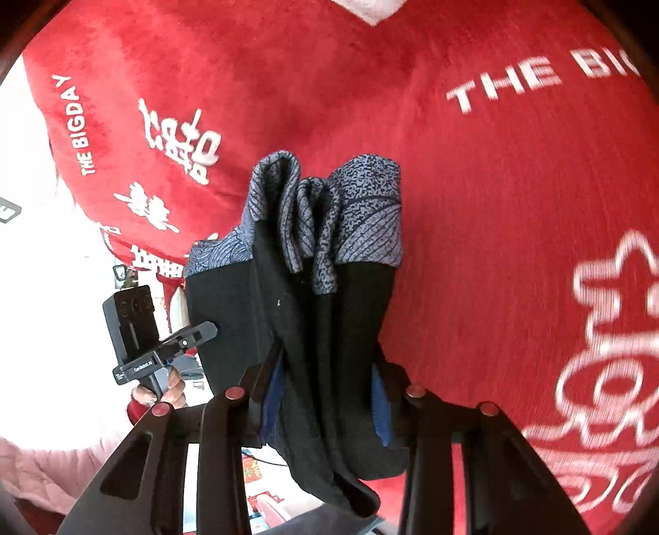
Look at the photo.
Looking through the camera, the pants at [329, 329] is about 9.6 centimetres away.
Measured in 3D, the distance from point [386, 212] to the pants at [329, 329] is 5.4 centimetres.
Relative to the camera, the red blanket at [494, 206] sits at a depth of 11.9 centimetres.
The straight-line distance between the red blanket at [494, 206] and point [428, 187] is 5.3 centimetres.
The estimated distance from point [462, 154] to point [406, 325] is 12.5 centimetres.
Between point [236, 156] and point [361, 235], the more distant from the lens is point [236, 156].
